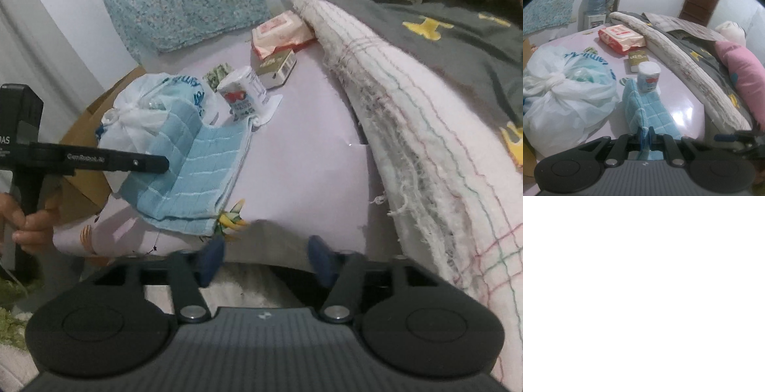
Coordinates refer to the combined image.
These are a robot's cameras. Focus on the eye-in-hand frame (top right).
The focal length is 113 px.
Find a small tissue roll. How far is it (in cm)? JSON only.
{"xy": [649, 76], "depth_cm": 21.6}
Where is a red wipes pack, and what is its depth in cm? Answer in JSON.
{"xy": [621, 37], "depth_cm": 32.0}
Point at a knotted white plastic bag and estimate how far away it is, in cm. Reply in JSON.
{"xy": [564, 96], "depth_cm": 12.2}
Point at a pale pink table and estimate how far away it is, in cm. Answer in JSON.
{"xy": [683, 96], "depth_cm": 27.9}
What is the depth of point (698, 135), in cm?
22.7
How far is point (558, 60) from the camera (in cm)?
13.4
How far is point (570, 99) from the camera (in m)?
0.13
